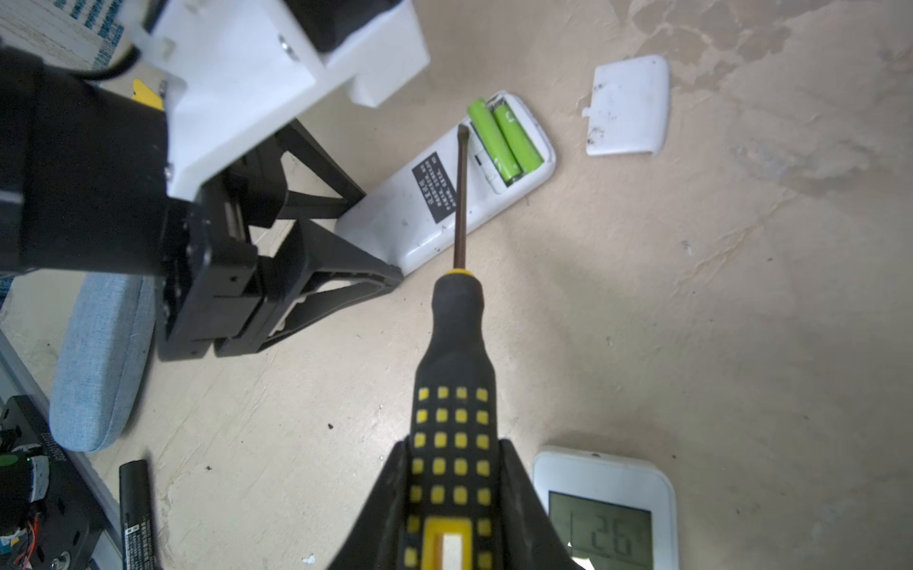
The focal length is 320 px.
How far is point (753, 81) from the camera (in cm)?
14.9
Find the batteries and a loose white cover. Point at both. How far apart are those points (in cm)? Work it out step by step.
Batteries: at (504, 138), depth ≈ 17.2 cm
Loose white cover: at (628, 106), depth ≈ 16.2 cm
Difference in the image plane ≈ 6.2 cm
Depth difference = 17.2 - 16.2 = 1.0 cm
Total distance = sqrt(difference in the image plane^2 + depth difference^2) = sqrt(6.2^2 + 1.0^2) = 6.3 cm
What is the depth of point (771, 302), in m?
0.133
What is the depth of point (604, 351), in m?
0.152
